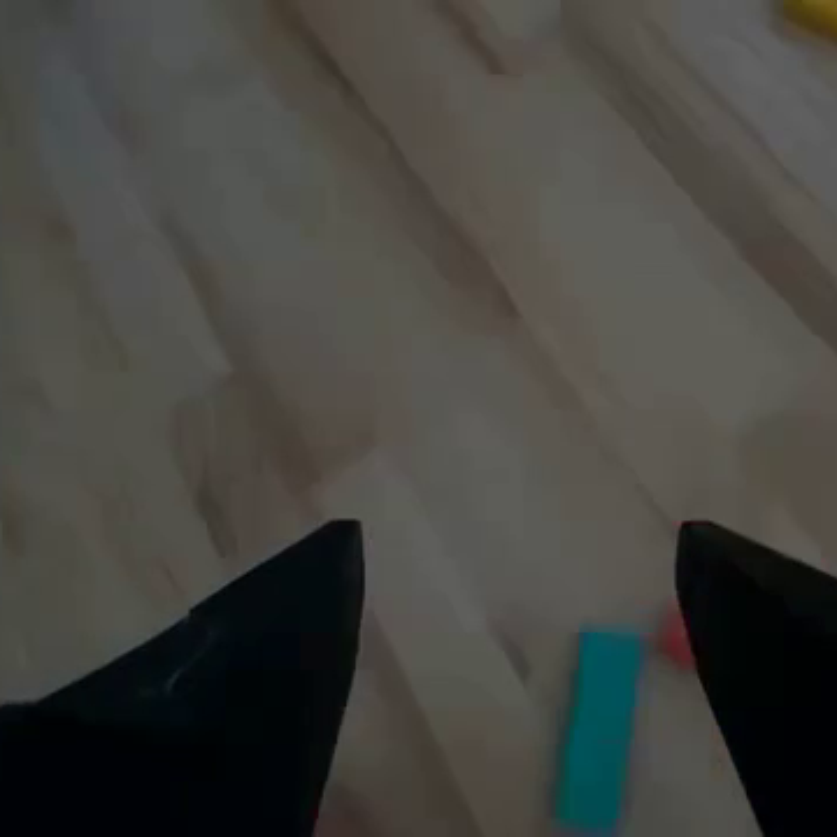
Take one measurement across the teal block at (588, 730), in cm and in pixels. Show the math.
Physical size ≈ 2.6 cm
Edges: (563, 727), (630, 737)
Size in pixels = √((630 − 563)² + (737 − 727)²) = 68 px
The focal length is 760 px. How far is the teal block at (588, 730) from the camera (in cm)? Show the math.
Distance from the camera = focal length × physical size ÷ size in pixels = 760 × 2.6 ÷ 68 = 29.1 cm
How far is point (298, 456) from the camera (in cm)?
37.1
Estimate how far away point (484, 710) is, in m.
0.32
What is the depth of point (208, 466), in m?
0.37
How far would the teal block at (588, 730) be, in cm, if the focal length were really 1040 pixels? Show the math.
Distance from the camera = focal length × physical size ÷ size in pixels = 1040 × 2.6 ÷ 68 = 39.8 cm
